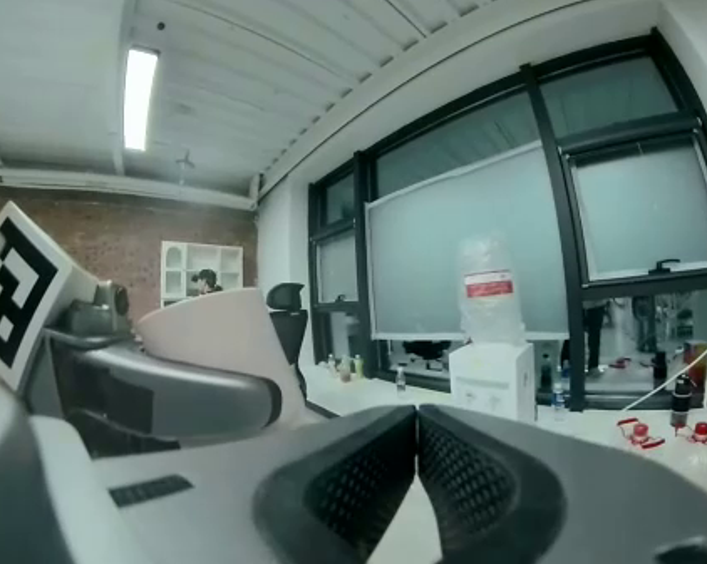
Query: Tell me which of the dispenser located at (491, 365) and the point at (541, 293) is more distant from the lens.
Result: I'd go with the point at (541, 293).
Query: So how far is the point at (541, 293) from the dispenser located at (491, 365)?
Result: 69.7 centimeters or so.
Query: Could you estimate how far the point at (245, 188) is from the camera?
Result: The point at (245, 188) sits about 359.0 centimeters away.
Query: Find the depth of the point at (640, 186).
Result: Roughly 72.9 centimeters from the viewpoint.
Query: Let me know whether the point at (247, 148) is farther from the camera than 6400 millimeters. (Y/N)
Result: N
